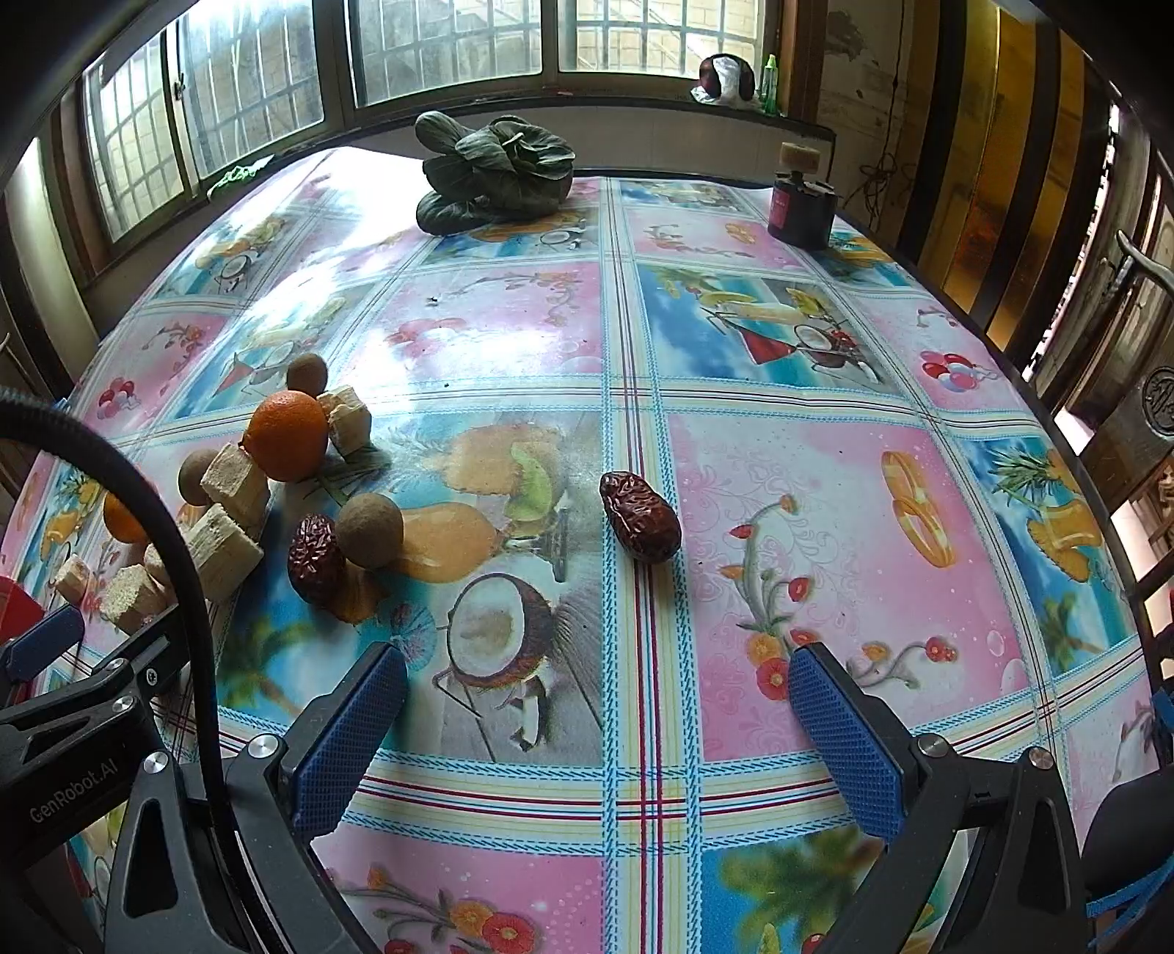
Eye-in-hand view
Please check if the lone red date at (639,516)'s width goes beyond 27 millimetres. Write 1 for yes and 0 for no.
0

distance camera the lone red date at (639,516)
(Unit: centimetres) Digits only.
12.2

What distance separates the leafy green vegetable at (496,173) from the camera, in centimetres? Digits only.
28.9

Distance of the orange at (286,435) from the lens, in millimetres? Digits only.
130

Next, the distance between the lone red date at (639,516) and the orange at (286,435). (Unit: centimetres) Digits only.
12.3

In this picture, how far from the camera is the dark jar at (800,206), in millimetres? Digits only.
275

